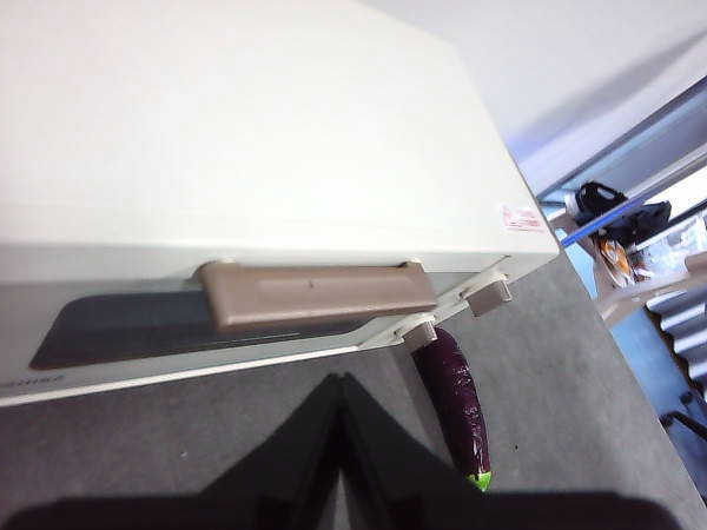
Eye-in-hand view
- Packing a shelf left to right in the order shown in the photo, does the handle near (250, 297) go in after or before the eggplant?
- Before
- Which direction, as seen by the camera, would carry the eggplant away from the handle rather than toward it: left or right?
- Right
- If this were one lens of a stereo pair, which would show the smaller disparity between left and right images: the eggplant or the handle?
- The eggplant
